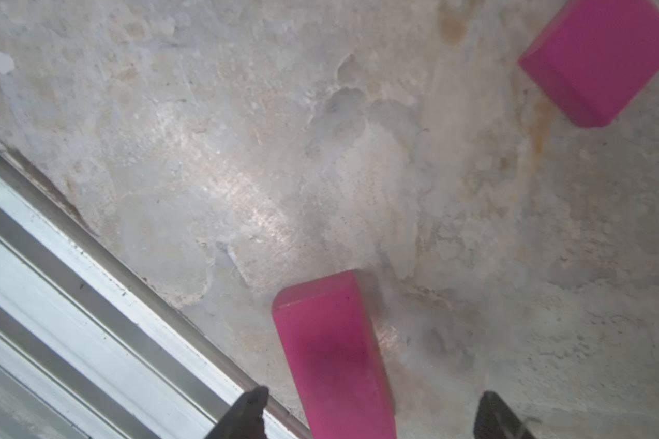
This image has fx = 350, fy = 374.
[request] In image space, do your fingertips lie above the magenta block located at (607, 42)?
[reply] no
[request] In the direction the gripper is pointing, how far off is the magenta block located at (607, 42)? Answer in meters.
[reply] 0.05 m
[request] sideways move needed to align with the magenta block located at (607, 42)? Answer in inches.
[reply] right 3 in
